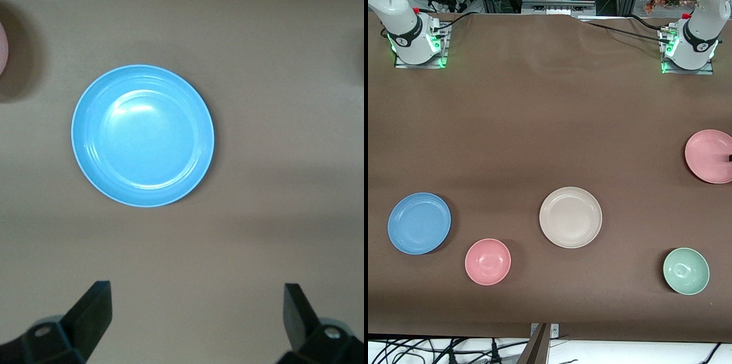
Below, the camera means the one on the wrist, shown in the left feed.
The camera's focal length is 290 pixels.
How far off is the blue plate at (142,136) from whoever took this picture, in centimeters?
Maybe 42.5 cm.
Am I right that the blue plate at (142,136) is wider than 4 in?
Yes
